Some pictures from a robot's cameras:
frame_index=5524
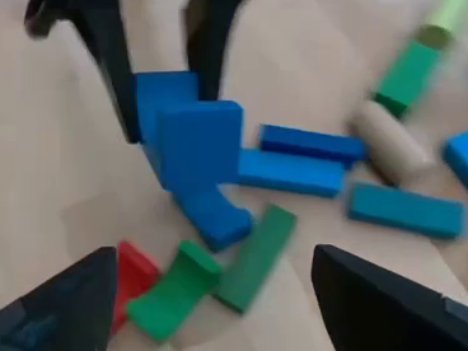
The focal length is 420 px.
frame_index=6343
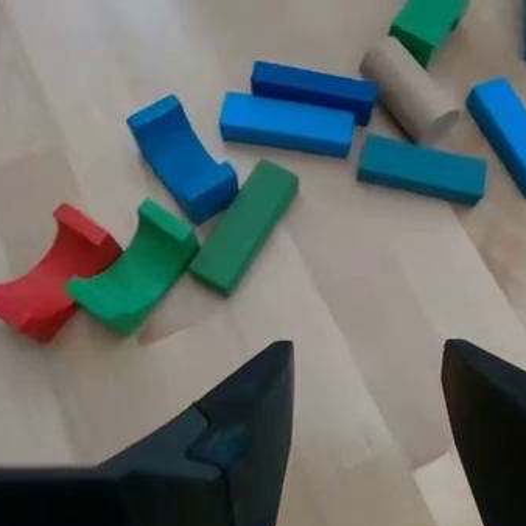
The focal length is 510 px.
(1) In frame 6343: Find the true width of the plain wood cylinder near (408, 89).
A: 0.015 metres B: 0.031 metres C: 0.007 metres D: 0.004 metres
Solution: B: 0.031 metres
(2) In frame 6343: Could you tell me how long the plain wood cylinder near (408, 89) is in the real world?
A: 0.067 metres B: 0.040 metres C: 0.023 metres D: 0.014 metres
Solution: A: 0.067 metres
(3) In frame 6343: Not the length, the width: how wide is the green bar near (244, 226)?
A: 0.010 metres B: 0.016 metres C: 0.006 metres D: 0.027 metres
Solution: D: 0.027 metres
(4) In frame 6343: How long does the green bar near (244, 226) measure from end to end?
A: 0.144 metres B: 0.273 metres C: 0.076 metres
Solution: C: 0.076 metres
